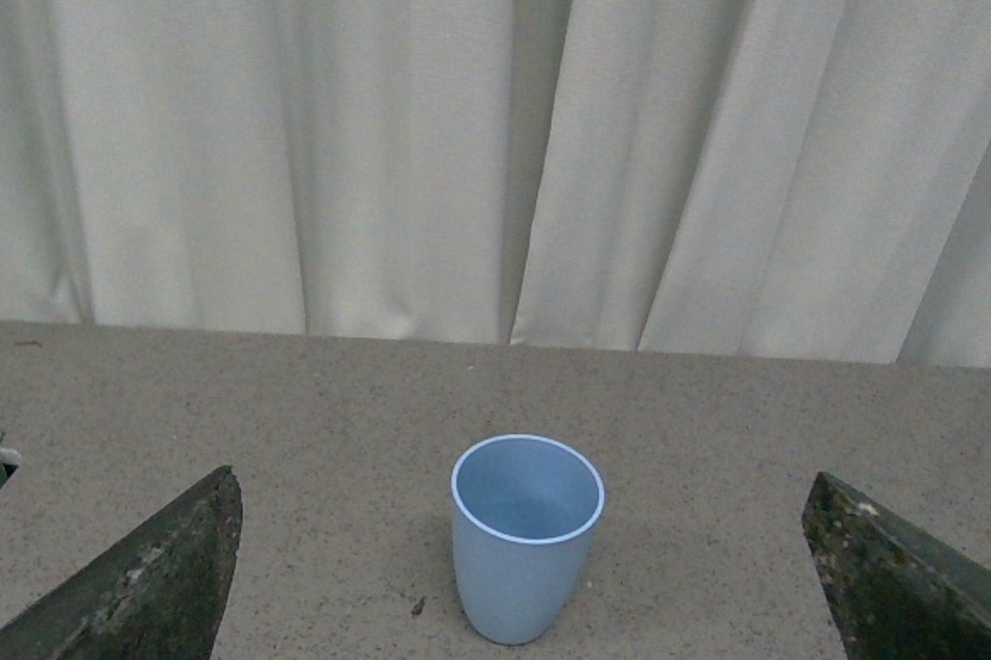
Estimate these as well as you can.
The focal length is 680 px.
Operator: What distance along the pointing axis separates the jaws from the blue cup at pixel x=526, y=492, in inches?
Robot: About 9 inches
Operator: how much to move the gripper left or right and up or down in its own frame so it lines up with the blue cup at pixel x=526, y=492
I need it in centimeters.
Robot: Right by 3 centimeters / down by 19 centimeters
